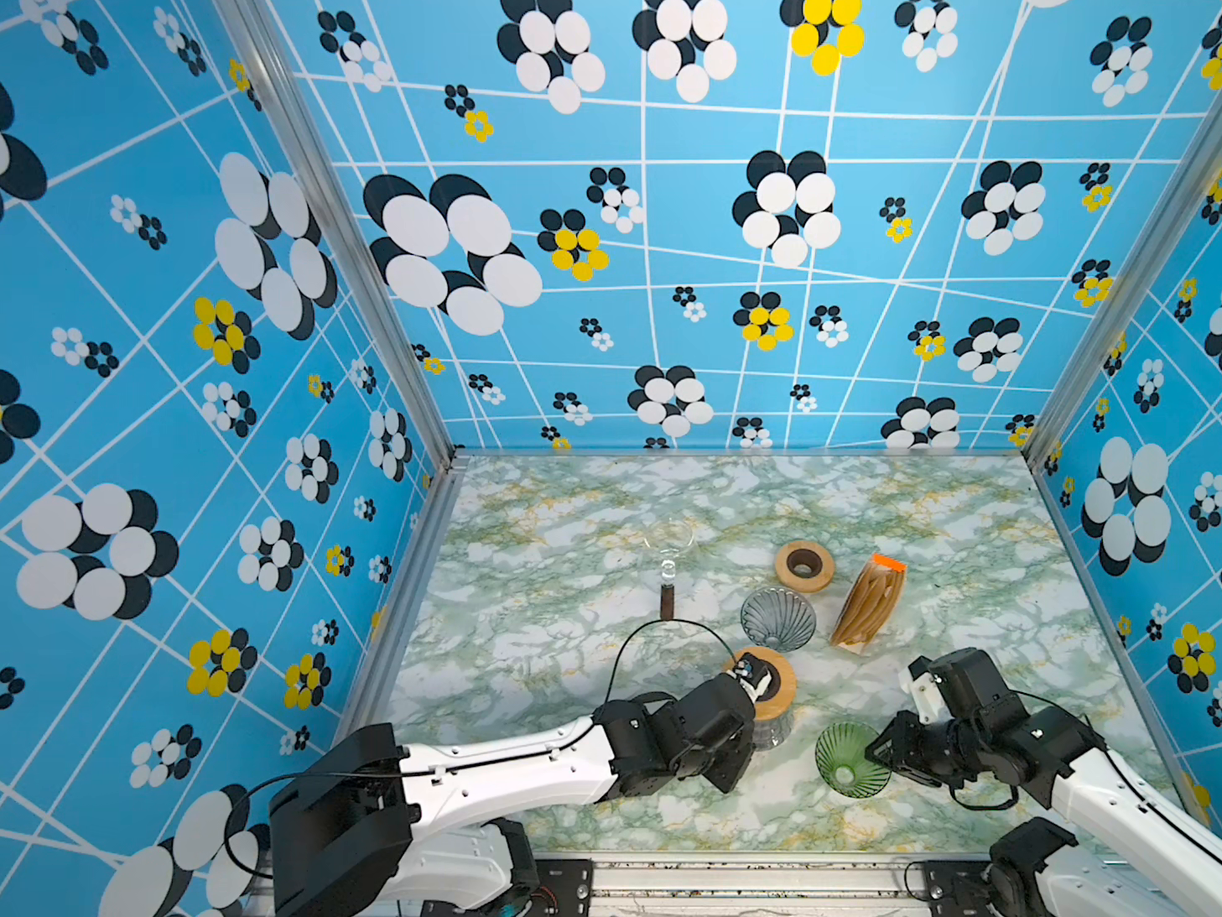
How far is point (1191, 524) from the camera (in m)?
0.878
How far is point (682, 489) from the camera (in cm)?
117.2
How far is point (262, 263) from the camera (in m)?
0.771
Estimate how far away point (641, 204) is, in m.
0.904
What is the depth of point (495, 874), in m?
0.613
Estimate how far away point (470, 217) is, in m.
0.912
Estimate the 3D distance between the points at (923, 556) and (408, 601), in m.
0.883
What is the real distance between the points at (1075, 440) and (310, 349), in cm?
128.9
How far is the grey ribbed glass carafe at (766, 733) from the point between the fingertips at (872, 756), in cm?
14.1
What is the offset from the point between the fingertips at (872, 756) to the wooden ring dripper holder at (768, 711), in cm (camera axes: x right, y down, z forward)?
-13.8, -6.4, -1.4
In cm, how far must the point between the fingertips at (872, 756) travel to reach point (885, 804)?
7.5
